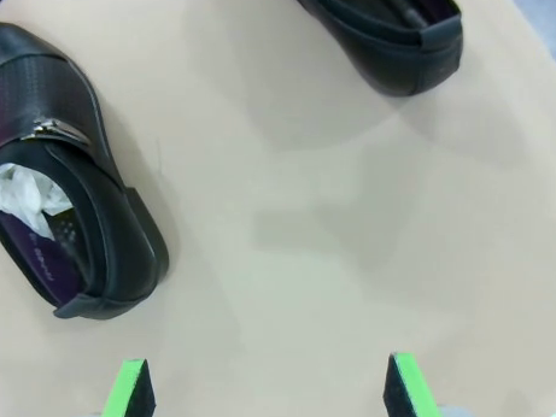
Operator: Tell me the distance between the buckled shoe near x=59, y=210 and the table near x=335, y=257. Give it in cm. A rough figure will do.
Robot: 19 centimeters
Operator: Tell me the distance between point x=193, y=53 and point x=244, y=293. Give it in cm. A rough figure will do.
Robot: 18 centimeters
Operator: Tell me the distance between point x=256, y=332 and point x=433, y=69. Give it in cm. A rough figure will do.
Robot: 22 centimeters
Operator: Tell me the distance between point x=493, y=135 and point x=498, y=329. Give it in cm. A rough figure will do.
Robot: 14 centimeters
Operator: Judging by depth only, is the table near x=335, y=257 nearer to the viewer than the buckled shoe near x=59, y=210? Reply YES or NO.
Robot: NO
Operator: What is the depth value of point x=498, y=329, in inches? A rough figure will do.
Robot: 12 inches
